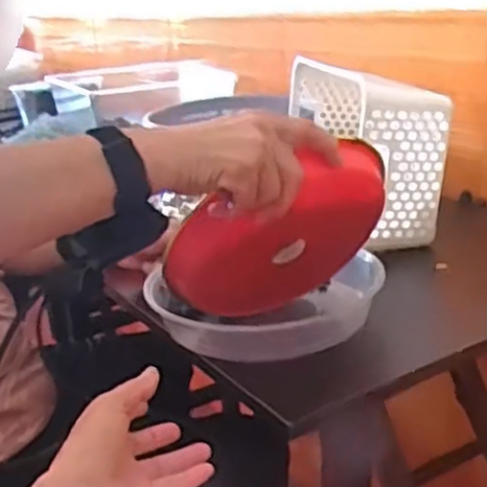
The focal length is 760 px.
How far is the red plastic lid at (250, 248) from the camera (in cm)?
68.2
